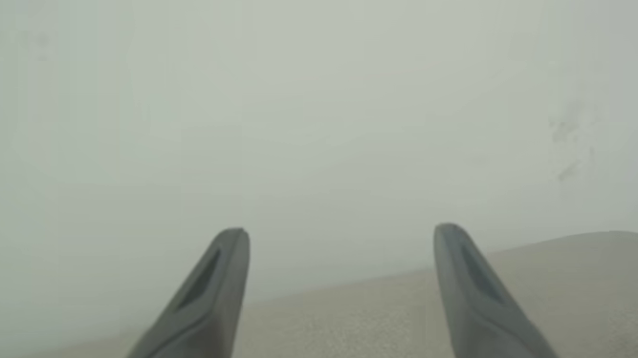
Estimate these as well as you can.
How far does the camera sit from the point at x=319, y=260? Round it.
Maybe 67cm.
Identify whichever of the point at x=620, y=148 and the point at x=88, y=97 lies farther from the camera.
Looks like the point at x=620, y=148.
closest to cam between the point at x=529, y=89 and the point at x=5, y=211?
That's the point at x=5, y=211.
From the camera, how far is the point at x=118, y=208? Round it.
The point at x=118, y=208 sits about 56cm away.
